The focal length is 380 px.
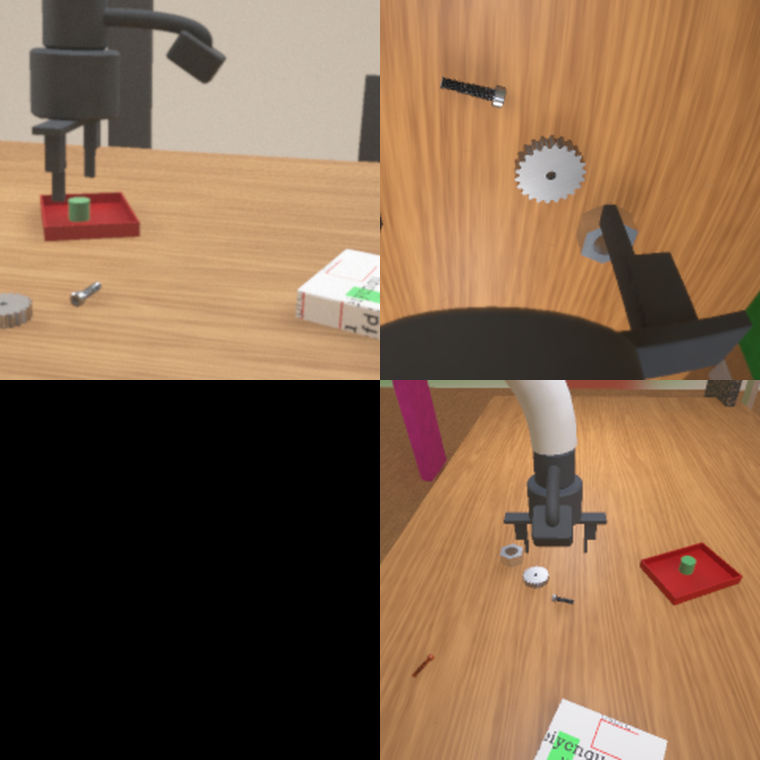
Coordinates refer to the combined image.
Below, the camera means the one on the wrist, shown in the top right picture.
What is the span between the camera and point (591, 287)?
336 mm

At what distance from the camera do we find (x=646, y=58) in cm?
20.8

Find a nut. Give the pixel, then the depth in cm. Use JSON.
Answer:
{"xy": [591, 231], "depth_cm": 25.9}

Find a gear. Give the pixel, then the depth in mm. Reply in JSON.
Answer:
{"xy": [549, 169], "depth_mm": 230}

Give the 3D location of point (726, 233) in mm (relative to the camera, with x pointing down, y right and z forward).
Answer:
(41, 145, 326)

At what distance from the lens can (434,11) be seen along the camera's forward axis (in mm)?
168

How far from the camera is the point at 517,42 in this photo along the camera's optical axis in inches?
7.40

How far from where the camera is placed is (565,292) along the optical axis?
33.4 centimetres

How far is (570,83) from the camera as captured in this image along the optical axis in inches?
8.22

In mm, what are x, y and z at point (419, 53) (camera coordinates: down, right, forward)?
(-73, -79, 180)

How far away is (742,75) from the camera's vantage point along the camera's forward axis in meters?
0.23

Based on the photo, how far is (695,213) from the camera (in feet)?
0.98

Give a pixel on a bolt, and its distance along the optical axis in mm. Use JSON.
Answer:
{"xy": [476, 90], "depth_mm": 191}
